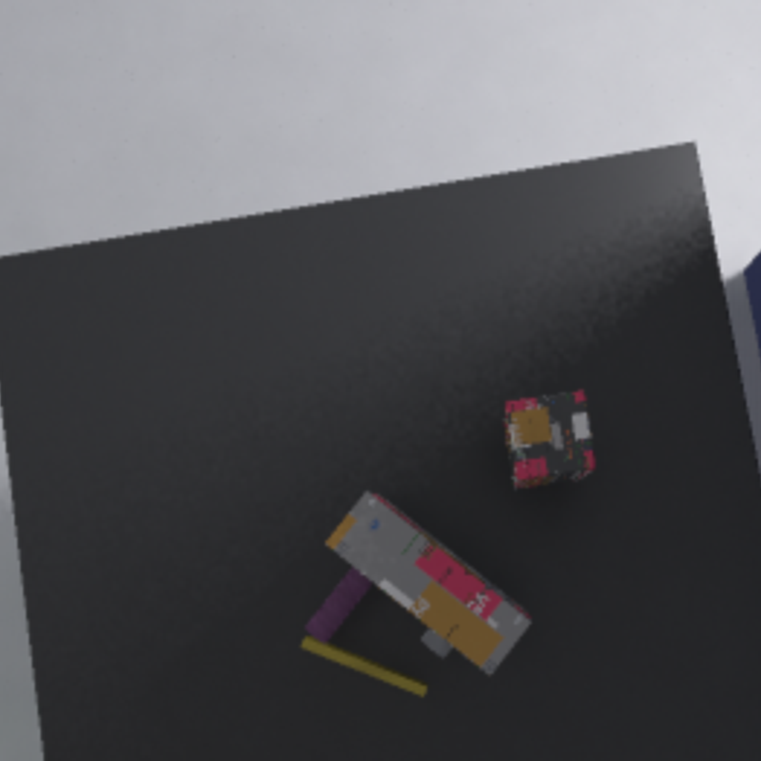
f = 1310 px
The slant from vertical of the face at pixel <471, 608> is 90 deg.
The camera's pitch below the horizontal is 82 deg.
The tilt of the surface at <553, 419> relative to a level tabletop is 0 deg.
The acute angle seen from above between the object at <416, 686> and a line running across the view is 22 deg.
